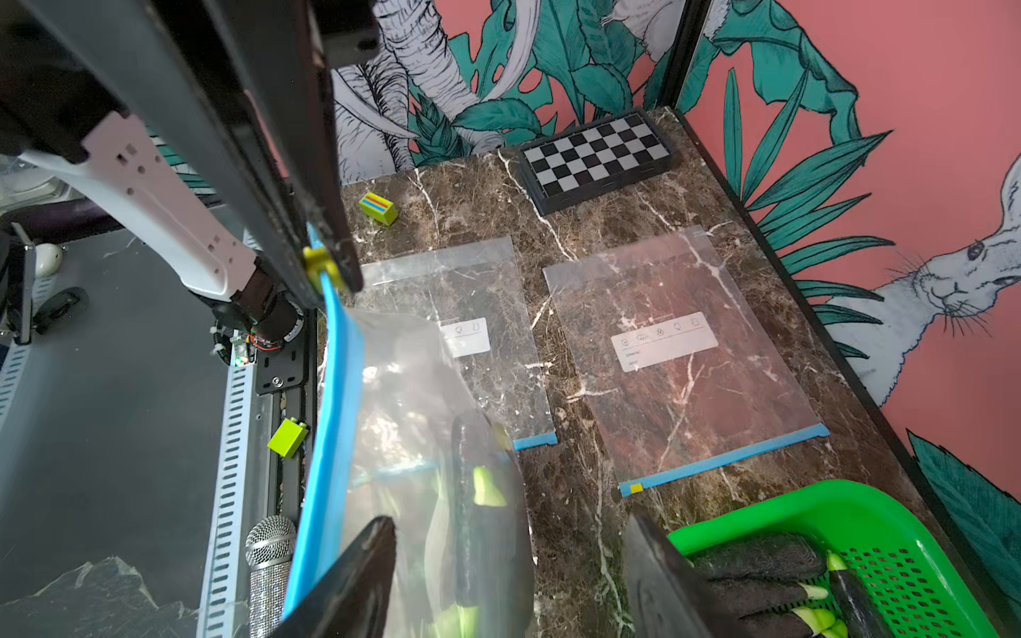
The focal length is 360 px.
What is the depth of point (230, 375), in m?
0.531
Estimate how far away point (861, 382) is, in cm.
48.5
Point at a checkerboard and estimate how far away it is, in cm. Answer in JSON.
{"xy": [597, 158], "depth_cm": 60.9}
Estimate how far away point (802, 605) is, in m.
0.366
